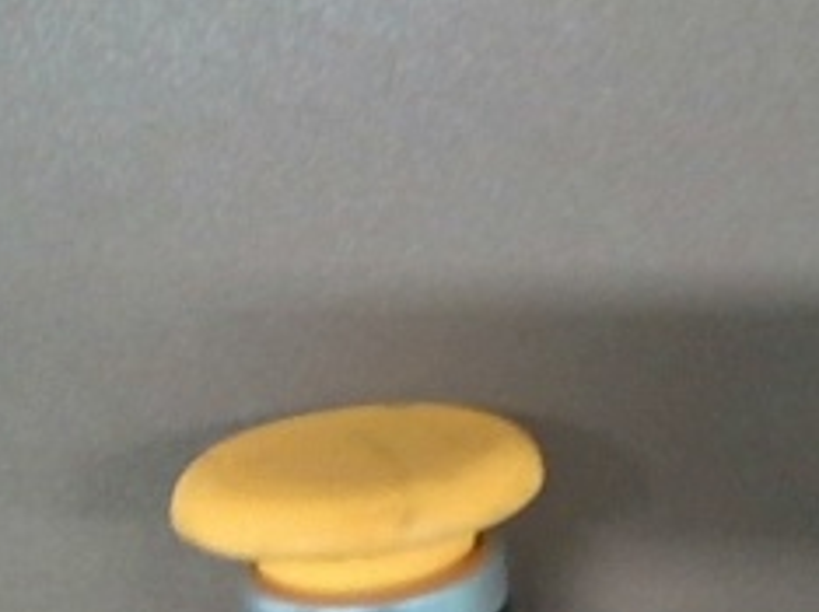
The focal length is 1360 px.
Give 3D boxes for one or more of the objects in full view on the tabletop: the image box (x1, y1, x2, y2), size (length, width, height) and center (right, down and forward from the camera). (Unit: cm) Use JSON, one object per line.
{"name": "yellow push button switch", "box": [172, 402, 546, 602], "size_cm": [3.6, 1.6, 3.0], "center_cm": [-0.4, 2.0, 14.8]}

